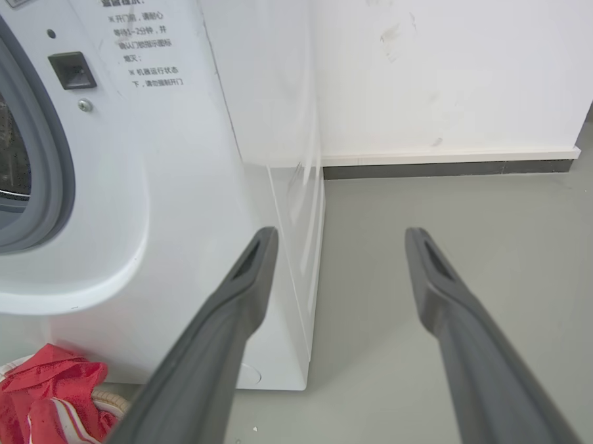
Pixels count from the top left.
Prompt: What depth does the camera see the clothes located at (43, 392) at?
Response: About 40.5 centimeters.

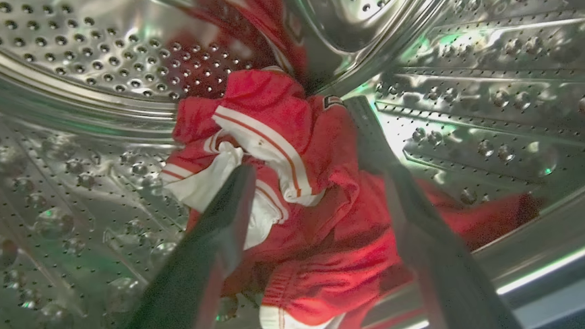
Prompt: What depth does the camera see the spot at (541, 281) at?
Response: About 15.8 centimeters.

